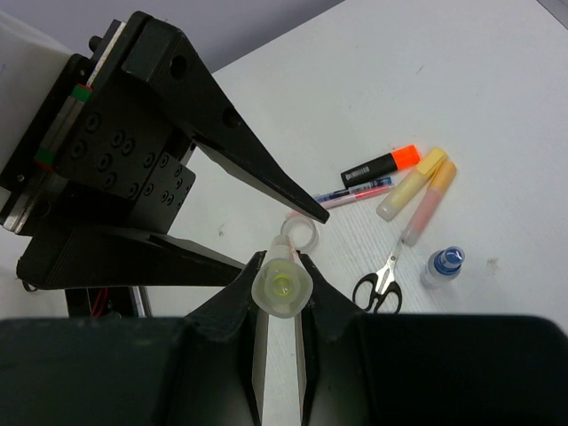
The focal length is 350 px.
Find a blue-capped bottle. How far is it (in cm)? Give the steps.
Location: (442, 268)
Edge pixels: (434, 253), (450, 280)
Size in pixels = sqrt((450 - 434)^2 + (280 - 253)^2) = 31 px
Actual size ≈ 3.2 cm
Distance from the camera = focal length * actual size / size in pixels = 350 * 3.2 / 31 = 36.1 cm
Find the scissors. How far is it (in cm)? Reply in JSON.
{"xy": [383, 281], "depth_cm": 43.6}
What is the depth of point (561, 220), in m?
0.406
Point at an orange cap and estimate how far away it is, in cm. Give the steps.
Location: (406, 155)
Edge pixels: (395, 161), (418, 152)
Size in pixels = sqrt((418 - 395)^2 + (161 - 152)^2) = 25 px
Actual size ≈ 3.2 cm
Distance from the camera = focal length * actual size / size in pixels = 350 * 3.2 / 25 = 44.8 cm
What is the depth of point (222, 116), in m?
0.141
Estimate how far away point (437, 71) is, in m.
0.505
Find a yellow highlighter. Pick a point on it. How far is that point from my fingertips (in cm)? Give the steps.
Where the fingertips would meet: pixel (281, 260), depth ≈ 14.9 cm
Yellow highlighter: pixel (399, 197), depth ≈ 45.3 cm
Ahead = object depth - fingertip depth = 45.3 - 14.9 = 30.4 cm
Right of the fingertips ≈ 15.4 cm
Down from the fingertips ≈ -3.9 cm
Distance = sqrt(ahead^2 + right^2 + down^2) = sqrt(30.4^2 + 15.4^2 + (-3.9)^2) = 34.3 cm
